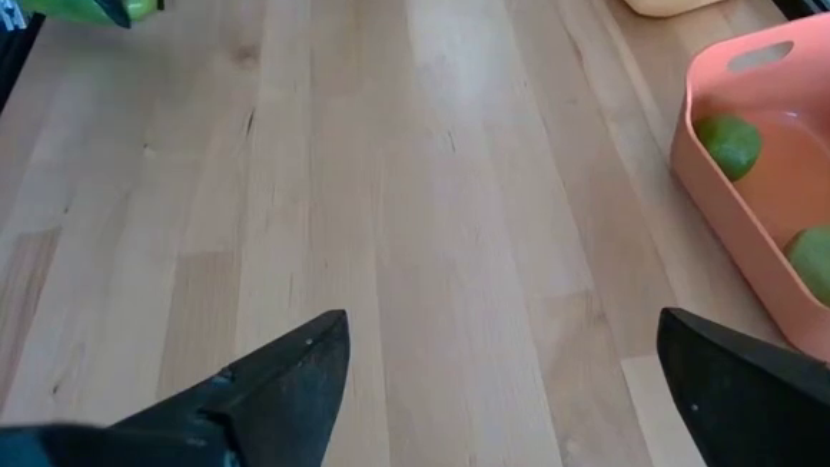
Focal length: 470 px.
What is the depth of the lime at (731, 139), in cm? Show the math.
Actual span ≈ 4.1 cm
Edges: (713, 116), (751, 166)
Span in the image = √((751 - 713)² + (166 - 116)²) = 63 px
Distance = focal length × actual span / span in the image = 470 × 4.1 / 63 = 30.6 cm
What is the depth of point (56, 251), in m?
0.34
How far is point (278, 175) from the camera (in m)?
0.36
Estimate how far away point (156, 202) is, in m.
0.35
